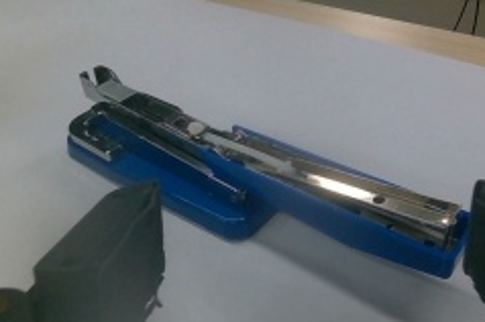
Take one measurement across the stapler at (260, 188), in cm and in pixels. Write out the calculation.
Physical size ≈ 4.4 cm
Endpoints: (242, 236), (279, 141)
Size in the image = √((279 − 242)² + (236 − 141)²) = 102 px
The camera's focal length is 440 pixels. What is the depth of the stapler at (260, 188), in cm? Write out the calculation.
Distance = focal length × physical size / size in the image = 440 × 4.4 / 102 = 19.0 cm
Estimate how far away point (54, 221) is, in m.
0.211
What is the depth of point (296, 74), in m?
0.314
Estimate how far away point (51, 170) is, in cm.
24.2
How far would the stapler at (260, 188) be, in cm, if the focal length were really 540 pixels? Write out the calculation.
Distance = focal length × physical size / size in the image = 540 × 4.4 / 102 = 23.3 cm
